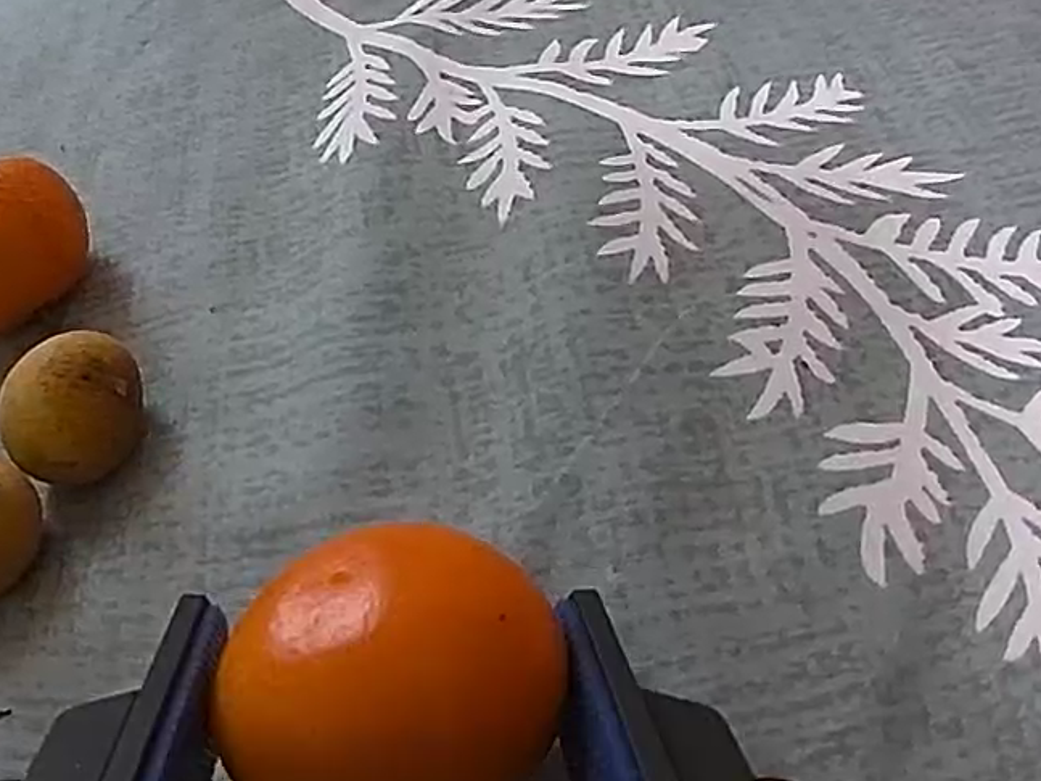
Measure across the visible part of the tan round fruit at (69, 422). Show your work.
True span ≈ 2.7 cm
Edges: (69, 332), (69, 485)
Apparent span = 485 − 332 = 153 px
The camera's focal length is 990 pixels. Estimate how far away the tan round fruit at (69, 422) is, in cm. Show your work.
Distance = focal length × true span / apparent span = 990 × 2.7 / 153 = 17.5 cm
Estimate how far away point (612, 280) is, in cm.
17.3
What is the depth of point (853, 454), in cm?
13.9
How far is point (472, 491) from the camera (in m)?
0.153
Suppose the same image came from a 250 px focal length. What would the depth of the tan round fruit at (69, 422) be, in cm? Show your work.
Distance = focal length × true span / apparent span = 250 × 2.7 / 153 = 4.4 cm
